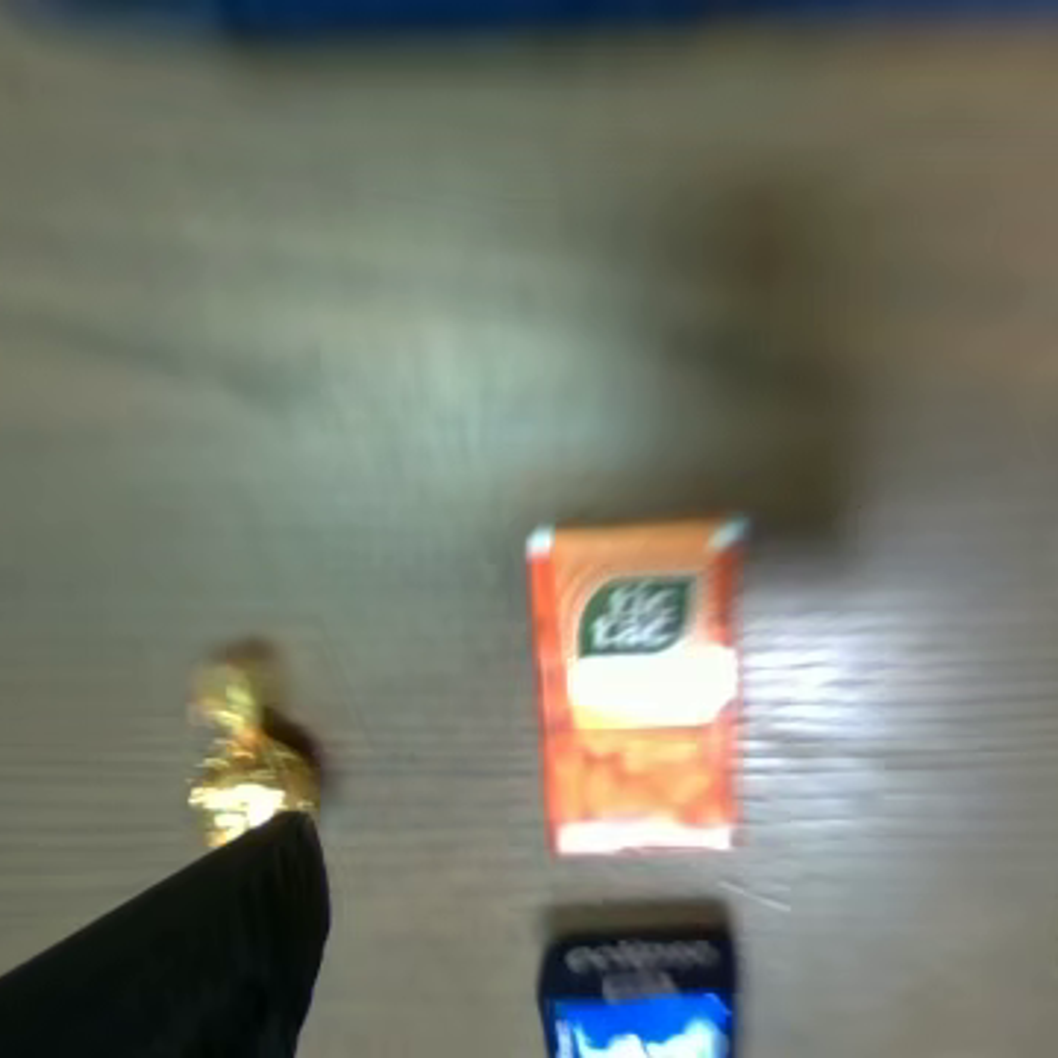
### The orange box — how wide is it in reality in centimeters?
3.5

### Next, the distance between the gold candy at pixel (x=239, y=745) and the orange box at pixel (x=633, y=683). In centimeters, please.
7.8

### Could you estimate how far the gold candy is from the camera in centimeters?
17.9

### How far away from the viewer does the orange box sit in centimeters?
16.3

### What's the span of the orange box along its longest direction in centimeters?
6.0

